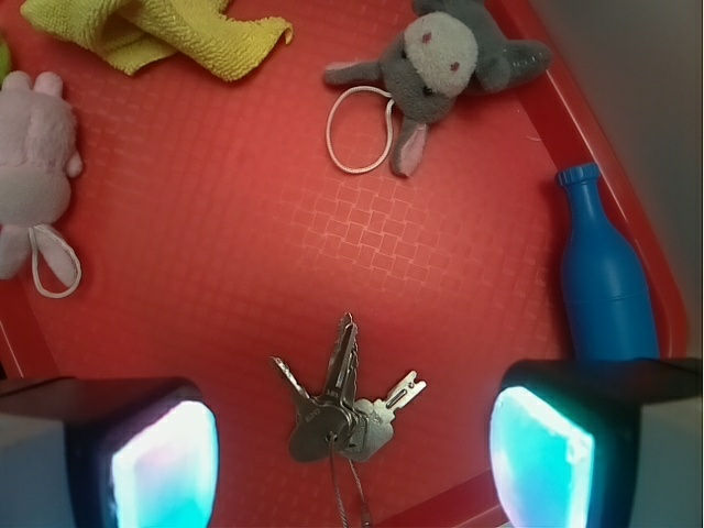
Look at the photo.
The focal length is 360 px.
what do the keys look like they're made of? They look like they're made of metal.
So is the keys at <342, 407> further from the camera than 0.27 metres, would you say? no
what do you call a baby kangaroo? a joey
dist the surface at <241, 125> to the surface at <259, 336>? 0.101 metres
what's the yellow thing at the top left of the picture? It's a crumpled cloth, like a small towel.
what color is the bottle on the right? blue
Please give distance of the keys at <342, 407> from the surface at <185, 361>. 0.079 metres
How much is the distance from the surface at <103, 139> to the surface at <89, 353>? 0.109 metres
